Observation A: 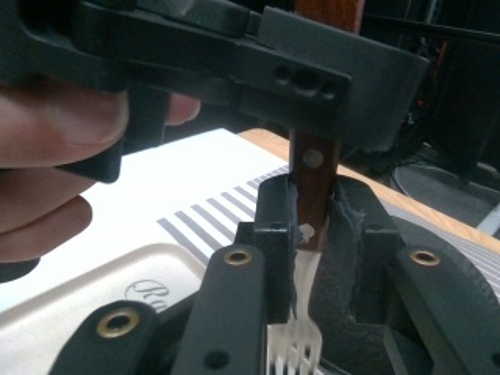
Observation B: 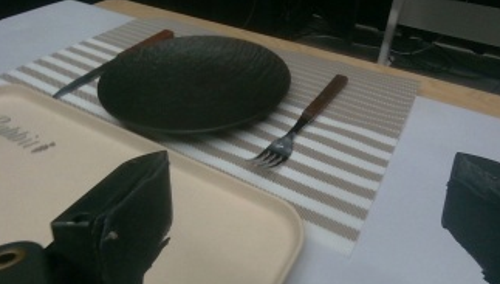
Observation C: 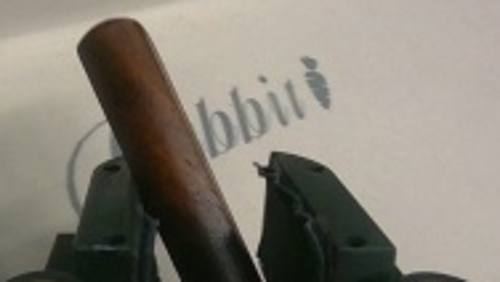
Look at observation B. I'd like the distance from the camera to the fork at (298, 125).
Around 34.2 centimeters.
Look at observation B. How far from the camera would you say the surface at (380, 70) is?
Around 48.1 centimeters.
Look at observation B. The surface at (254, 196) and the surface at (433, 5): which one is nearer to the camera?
The surface at (254, 196).
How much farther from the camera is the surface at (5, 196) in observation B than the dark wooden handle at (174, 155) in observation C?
19.2 centimeters.
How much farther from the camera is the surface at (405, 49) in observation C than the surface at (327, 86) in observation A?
16.4 centimeters.
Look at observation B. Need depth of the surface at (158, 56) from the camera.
Around 43.3 centimeters.
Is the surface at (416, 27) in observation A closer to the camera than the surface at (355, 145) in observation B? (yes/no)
No.
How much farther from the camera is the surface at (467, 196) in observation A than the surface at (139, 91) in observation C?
156.1 centimeters.
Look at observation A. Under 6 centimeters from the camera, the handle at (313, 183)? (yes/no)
No.
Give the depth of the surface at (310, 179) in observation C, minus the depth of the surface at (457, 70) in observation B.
-163.5 centimeters.
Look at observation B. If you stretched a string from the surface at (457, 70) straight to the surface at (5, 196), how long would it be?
Around 199.7 centimeters.
